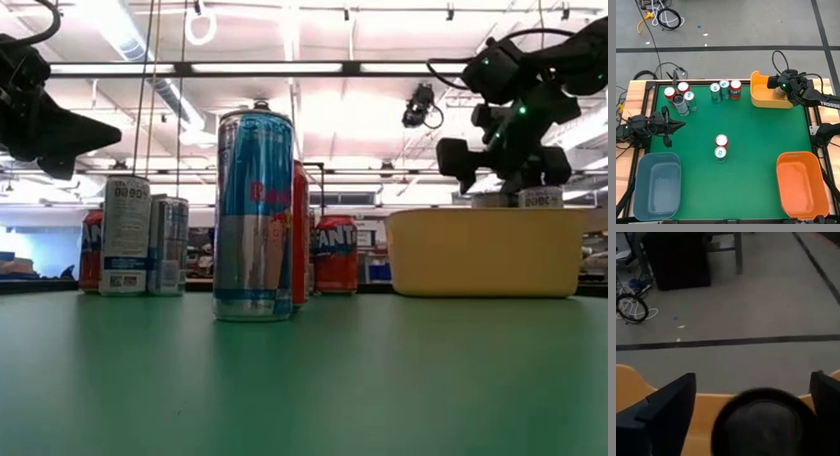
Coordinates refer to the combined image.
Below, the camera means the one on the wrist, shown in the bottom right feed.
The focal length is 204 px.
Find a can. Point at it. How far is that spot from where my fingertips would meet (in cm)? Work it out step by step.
Where the fingertips would meet: pixel (750, 380), depth: about 10.9 cm
Can: pixel (756, 425), depth: about 10.2 cm
Forward = object depth - fingertip depth = 10.2 - 10.9 = -0.7 cm
Right of the fingertips: about 0.3 cm
Down from the fingertips: about 2.2 cm
Straight-line distance = sqrt(forward^2 + right^2 + down^2) = sqrt((-0.7)^2 + 0.3^2 + 2.2^2) = 2.3 cm
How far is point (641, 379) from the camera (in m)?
0.209
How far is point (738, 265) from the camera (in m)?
2.438
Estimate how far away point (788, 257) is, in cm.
268.3
